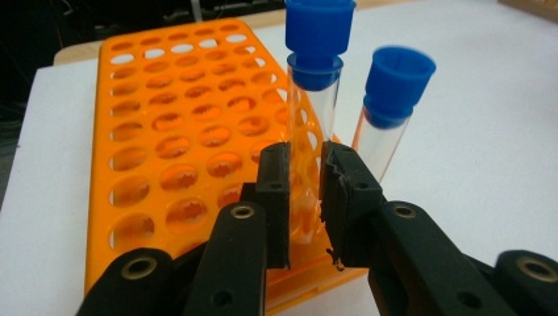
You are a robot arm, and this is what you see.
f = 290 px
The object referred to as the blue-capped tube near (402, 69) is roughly 33 millimetres long.
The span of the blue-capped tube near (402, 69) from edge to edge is 14 millimetres.
